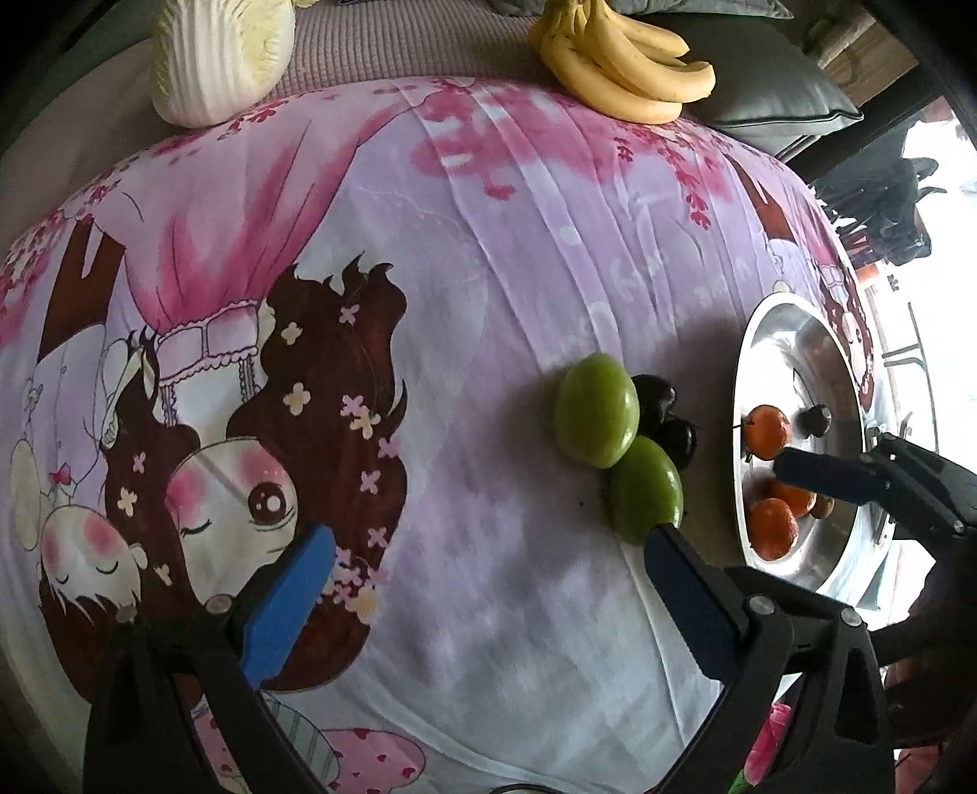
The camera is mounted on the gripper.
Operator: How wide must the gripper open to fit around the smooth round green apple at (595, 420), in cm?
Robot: about 4.2 cm
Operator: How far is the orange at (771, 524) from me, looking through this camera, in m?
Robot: about 0.194 m
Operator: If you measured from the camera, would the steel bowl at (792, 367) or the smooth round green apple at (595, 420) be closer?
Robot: the smooth round green apple
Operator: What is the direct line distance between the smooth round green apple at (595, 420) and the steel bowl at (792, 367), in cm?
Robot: about 23.9 cm
